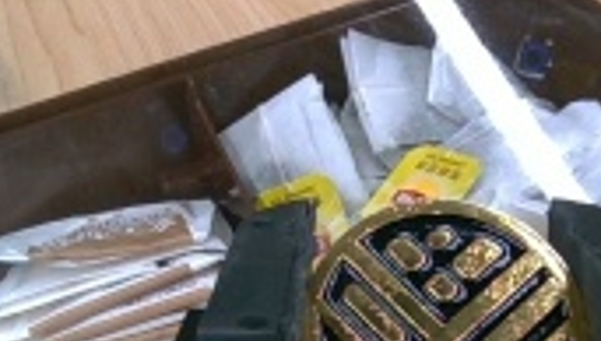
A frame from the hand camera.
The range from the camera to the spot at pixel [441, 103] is 234 millimetres.
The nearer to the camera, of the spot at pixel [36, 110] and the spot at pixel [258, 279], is the spot at pixel [258, 279].
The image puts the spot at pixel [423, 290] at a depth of 90 millimetres.
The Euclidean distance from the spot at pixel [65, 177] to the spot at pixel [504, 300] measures 171 millimetres.
